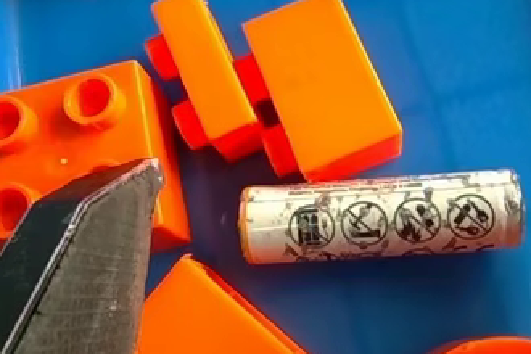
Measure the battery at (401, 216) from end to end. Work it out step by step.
Actual span ~ 4.7 cm
Edge pixels: (238, 228), (523, 208)
Span in the image = sqrt((523 - 238)**2 + (228 - 208)**2) = 286 px
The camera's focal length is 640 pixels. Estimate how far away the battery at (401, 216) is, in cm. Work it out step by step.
Distance from the camera = focal length * actual span / span in the image = 640 * 4.7 / 286 = 10.5 cm
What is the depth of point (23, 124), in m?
0.106
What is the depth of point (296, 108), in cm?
10.9
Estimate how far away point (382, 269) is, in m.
0.114
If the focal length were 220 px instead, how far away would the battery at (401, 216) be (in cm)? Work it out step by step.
Distance from the camera = focal length * actual span / span in the image = 220 * 4.7 / 286 = 3.6 cm
